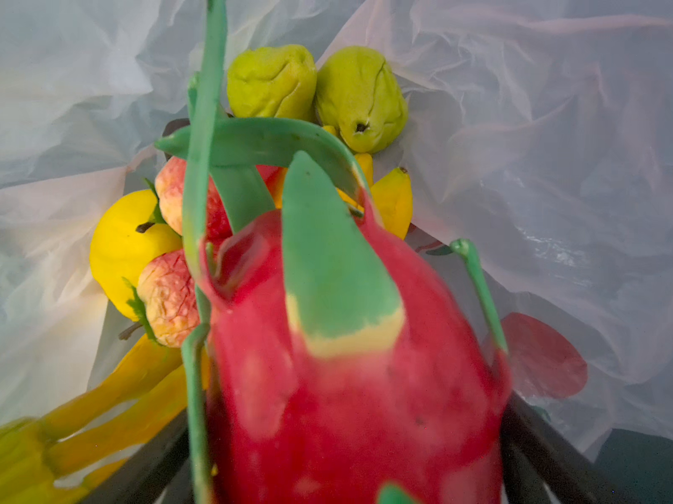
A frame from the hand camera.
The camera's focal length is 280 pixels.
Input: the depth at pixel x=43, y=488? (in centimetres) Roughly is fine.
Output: 10 centimetres
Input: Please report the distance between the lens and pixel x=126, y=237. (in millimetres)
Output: 179 millimetres
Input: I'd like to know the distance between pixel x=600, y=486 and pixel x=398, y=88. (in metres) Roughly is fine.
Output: 0.19 metres
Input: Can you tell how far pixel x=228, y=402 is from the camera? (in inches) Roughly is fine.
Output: 3 inches
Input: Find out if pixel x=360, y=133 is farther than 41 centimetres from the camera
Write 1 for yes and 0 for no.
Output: 0
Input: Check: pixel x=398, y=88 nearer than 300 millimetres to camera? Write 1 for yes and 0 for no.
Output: 1
